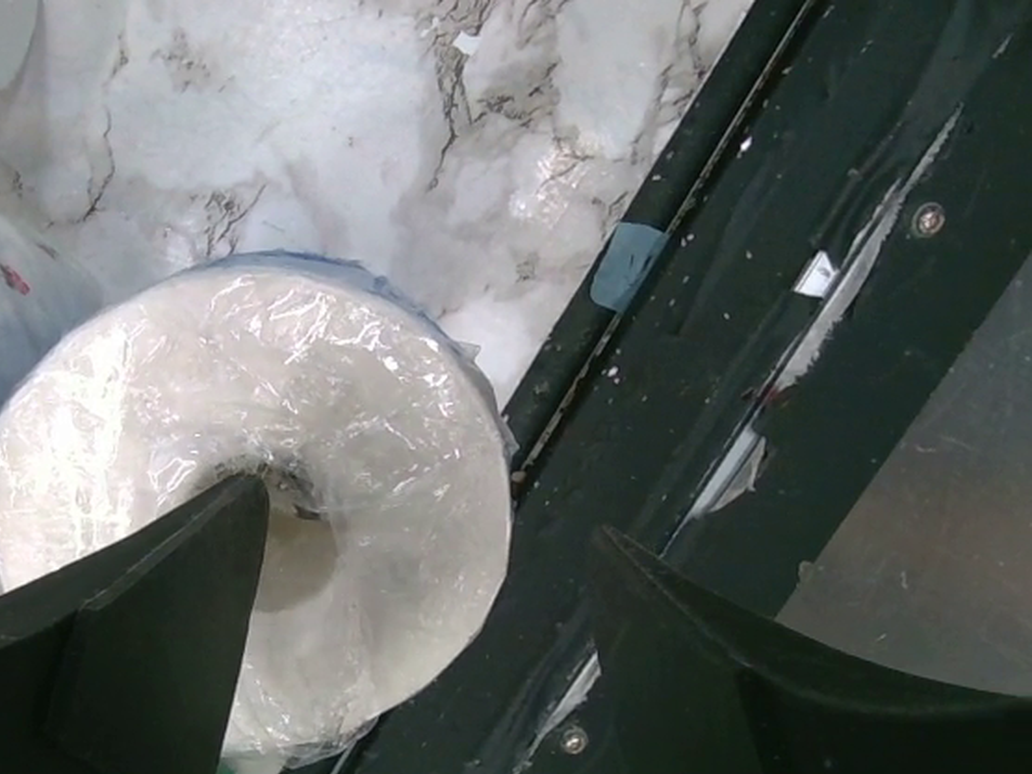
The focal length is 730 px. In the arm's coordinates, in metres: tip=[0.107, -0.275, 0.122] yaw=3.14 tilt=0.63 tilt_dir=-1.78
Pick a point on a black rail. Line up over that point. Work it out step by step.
Black rail: at (735, 279)
Spot straight below the gripper: (408, 534)
Gap right in the image ≈ 0.130 m
Gap up in the image ≈ 0.050 m
Image right, in the arm's axes = (cos(yaw), sin(yaw)) = (cos(3.14), sin(3.14)) = (-1.000, 0.002)
Image up, in the arm's axes = (-sin(yaw), cos(yaw)) = (-0.002, -1.000)
Move = gap right × image right + gap up × image up = 0.130 × (-1.000, 0.002) + 0.050 × (-0.002, -1.000) = (-0.130, -0.050) m
Goal = tip + move = (0.107, -0.275) + (-0.130, -0.050) = (-0.023, -0.325) m
Distance to move = √((-0.130)² + (-0.050)²) = 0.139 m
Already lined up (within 0.02 m)? 0.139 ≥ 0.02, so no
